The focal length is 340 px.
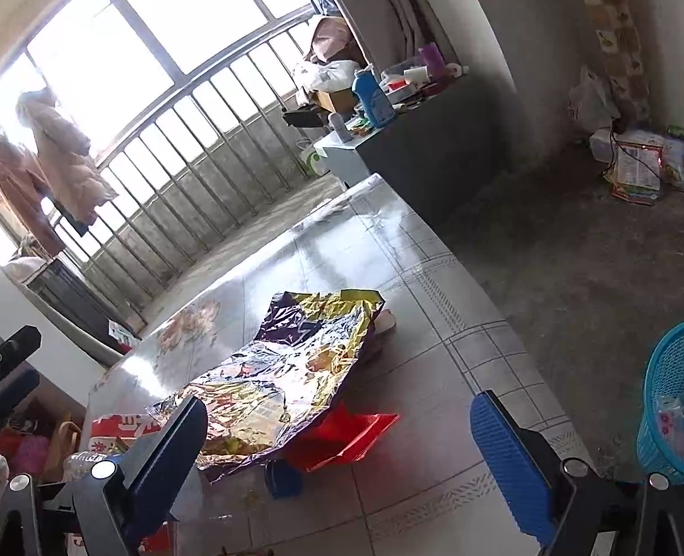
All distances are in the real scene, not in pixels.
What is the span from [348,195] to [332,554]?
1.529ft

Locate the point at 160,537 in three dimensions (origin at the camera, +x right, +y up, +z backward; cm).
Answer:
(-17.4, -24.4, -22.1)

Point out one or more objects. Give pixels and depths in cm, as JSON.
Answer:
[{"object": "shiny noodle wrapper", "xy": [284, 378], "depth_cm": 28.2}, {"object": "blue bottle cap", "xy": [284, 478], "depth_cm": 20.5}, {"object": "red wrapper", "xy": [345, 437], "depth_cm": 20.8}]

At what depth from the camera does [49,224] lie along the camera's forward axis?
1.423 metres

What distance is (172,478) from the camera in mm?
76

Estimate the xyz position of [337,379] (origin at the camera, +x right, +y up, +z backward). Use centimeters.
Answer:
(-0.3, -7.6, -24.8)

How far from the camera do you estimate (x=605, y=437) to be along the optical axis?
456mm

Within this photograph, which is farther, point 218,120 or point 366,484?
point 218,120

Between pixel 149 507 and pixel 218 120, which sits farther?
pixel 218 120

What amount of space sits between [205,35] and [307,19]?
2.392 ft

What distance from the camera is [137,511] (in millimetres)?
57

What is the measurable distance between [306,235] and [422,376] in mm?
314

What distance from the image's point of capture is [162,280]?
2408 millimetres

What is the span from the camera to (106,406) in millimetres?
489

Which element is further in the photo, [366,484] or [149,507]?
[366,484]

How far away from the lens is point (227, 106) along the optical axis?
6.567ft

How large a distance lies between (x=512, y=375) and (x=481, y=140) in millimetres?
1199

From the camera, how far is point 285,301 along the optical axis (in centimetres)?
38.8
